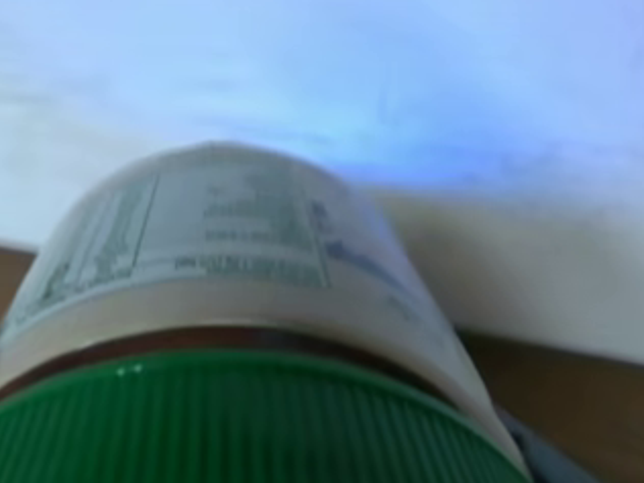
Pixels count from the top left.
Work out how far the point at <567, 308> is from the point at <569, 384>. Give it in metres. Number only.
0.049
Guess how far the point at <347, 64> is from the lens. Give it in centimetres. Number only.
26.7
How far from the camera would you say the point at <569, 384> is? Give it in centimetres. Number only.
39.8
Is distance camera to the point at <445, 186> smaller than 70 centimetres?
Yes.
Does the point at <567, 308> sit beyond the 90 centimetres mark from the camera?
No.
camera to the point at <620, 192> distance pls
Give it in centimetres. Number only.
30.1
